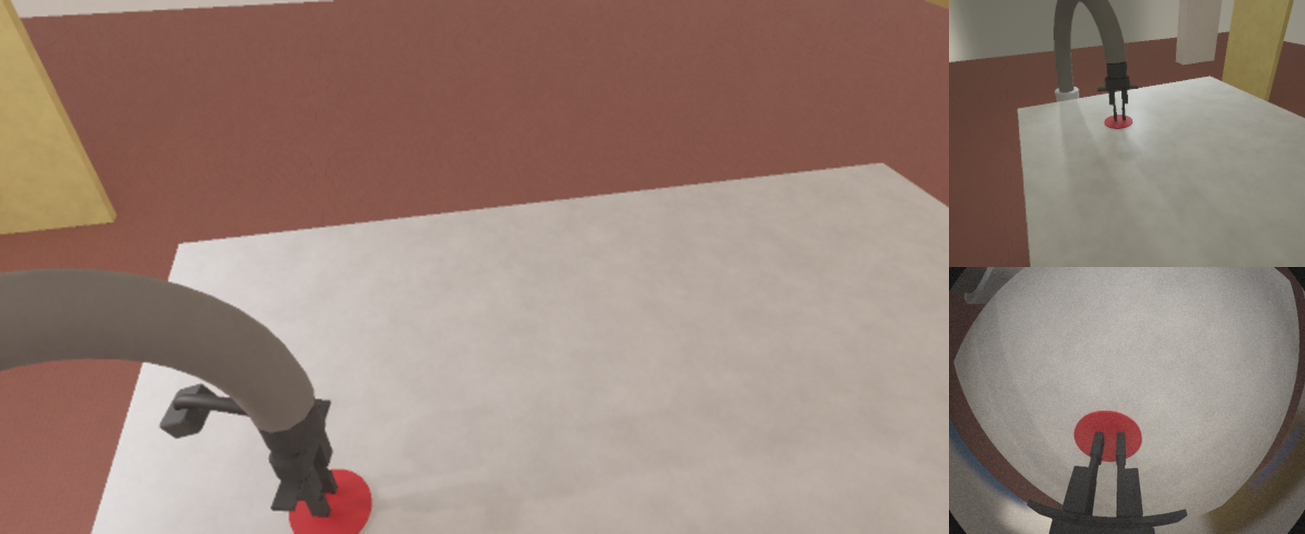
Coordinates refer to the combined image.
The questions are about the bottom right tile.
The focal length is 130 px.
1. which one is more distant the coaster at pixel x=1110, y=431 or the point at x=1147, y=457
point at x=1147, y=457
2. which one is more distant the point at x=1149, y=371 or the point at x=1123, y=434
point at x=1123, y=434
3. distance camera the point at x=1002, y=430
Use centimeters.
15.4
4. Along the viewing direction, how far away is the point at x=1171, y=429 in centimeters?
16.0
